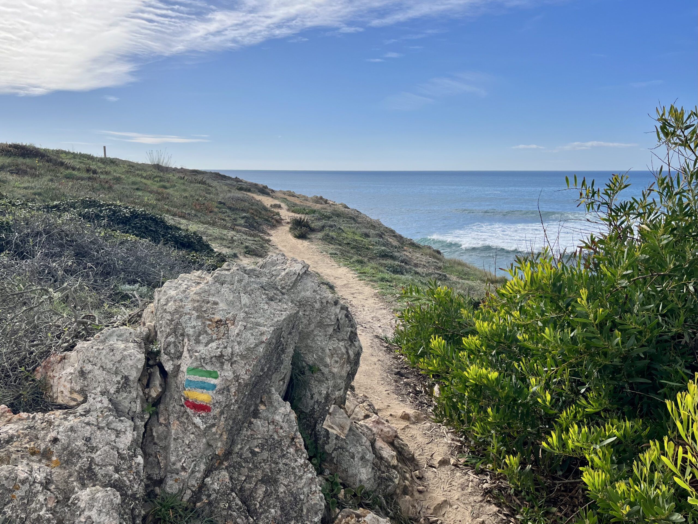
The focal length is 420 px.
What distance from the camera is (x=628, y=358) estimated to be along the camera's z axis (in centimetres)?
296

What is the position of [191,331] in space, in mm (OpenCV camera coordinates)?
(-1098, 481, 2955)

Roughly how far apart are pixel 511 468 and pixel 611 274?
1.72 m

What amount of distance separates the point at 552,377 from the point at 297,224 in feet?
62.0

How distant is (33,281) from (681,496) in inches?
267

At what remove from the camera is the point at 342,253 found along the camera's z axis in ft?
57.6

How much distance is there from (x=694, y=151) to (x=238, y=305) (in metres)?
3.65

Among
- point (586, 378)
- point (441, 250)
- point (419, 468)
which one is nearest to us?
point (586, 378)

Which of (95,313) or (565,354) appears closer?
(565,354)

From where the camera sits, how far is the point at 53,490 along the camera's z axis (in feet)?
7.43

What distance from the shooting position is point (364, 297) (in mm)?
11211

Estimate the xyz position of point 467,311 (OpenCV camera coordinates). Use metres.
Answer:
(1.47, 0.61, 5.26)

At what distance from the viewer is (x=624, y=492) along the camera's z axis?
2.21 m

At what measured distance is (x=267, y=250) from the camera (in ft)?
51.7

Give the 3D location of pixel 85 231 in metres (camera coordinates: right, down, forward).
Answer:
(-5.15, -0.60, 8.30)

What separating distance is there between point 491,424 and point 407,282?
383 inches

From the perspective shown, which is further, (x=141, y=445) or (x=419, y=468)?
(x=419, y=468)

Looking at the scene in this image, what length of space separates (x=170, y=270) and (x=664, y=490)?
760cm

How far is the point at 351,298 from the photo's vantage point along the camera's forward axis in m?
11.1

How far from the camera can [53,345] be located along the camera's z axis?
3.44 meters

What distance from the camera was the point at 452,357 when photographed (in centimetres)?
452

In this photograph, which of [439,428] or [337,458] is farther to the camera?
[439,428]

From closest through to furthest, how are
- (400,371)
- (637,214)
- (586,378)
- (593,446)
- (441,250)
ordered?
(593,446)
(586,378)
(637,214)
(400,371)
(441,250)
